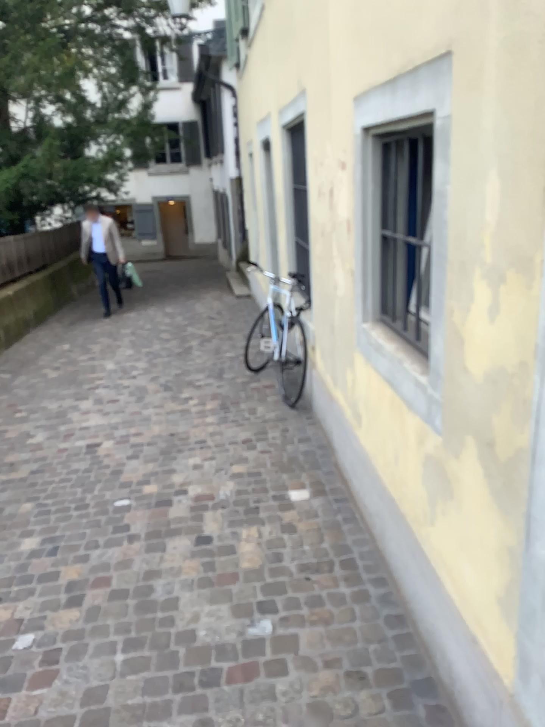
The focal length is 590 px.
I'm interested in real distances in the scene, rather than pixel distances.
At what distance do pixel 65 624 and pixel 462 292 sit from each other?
190 centimetres

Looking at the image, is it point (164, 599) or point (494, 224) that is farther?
point (164, 599)

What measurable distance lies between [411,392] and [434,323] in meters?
0.40

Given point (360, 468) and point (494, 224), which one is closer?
point (494, 224)

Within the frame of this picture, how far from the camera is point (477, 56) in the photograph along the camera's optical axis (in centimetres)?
133

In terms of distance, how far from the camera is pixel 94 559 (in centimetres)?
268

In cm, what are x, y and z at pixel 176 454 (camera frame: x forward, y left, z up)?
(378, 61, -63)

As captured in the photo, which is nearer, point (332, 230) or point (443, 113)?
point (443, 113)

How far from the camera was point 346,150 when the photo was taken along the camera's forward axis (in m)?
2.84

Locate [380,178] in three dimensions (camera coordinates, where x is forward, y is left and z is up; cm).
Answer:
(230, -42, 69)

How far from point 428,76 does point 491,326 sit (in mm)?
810

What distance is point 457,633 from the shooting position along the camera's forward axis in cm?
165

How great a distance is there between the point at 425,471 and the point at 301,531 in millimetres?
1057

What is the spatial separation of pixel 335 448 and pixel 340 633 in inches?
60.4

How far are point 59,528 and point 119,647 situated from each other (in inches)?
40.8

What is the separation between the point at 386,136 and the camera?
220 centimetres

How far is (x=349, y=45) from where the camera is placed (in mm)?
2582

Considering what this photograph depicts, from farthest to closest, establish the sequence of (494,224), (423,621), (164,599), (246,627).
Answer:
(164,599) > (246,627) > (423,621) > (494,224)

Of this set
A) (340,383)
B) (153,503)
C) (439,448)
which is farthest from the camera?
(340,383)

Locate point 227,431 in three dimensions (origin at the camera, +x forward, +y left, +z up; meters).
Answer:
(4.06, 0.30, -0.52)

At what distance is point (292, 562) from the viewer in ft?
8.33

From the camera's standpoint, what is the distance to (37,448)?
4.12 meters

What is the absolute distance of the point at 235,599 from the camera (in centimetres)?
233
